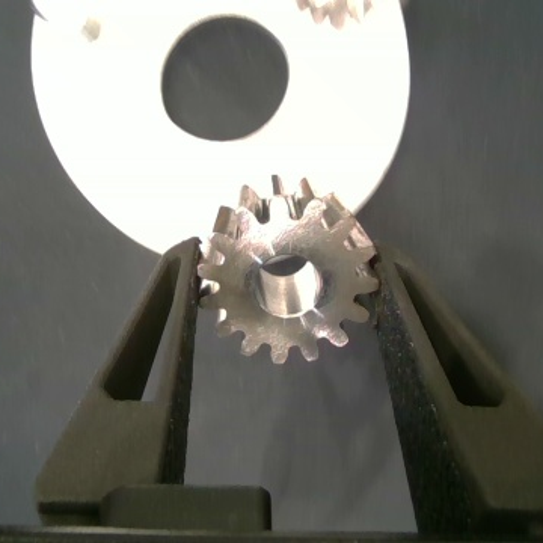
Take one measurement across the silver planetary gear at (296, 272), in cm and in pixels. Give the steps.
Physical size ≈ 3.9 cm
Endpoints: (205, 248), (369, 292)
Size in the image = sqrt((369 - 205)^2 + (292 - 248)^2) = 170 px
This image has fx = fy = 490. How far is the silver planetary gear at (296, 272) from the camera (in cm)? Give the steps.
Distance from the camera = focal length * physical size / size in the image = 490 * 3.9 / 170 = 11.2 cm
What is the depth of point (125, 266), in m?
0.199
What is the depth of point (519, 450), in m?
0.069
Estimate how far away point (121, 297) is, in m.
0.202
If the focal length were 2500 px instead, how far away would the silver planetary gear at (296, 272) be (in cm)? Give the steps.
Distance from the camera = focal length * physical size / size in the image = 2500 * 3.9 / 170 = 57.4 cm
